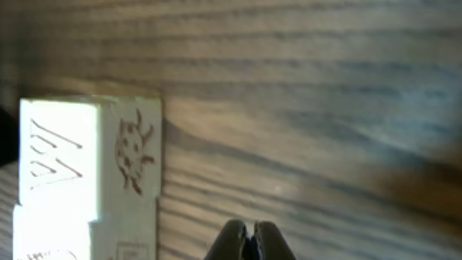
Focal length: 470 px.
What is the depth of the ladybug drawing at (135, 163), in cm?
14.1
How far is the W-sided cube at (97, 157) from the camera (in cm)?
12.8
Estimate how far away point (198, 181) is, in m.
0.139
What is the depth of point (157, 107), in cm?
14.1
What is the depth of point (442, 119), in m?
0.108
